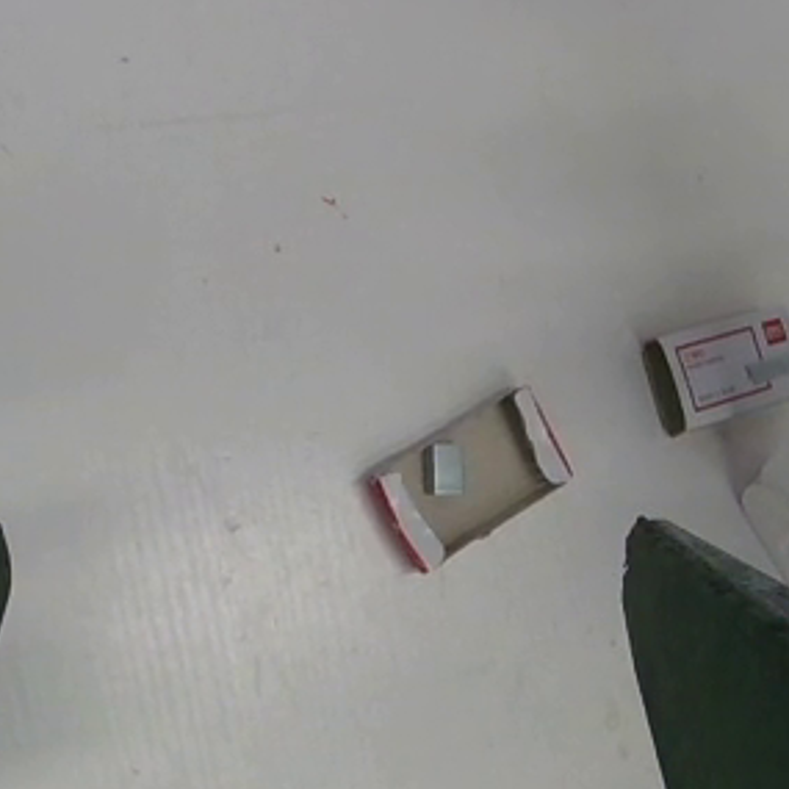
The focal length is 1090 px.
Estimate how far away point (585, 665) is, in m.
0.404
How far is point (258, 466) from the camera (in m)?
0.368
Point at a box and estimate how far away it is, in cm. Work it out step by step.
Pixel: (513, 463)
Endpoints: (443, 429), (500, 524)
Apparent size = sqrt((500 - 443)^2 + (524 - 429)^2) = 111 px
True size: about 4.1 cm
Depth = focal length * true size / apparent size = 1090 * 4.1 / 111 = 40.3 cm
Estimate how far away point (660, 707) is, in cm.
13.3
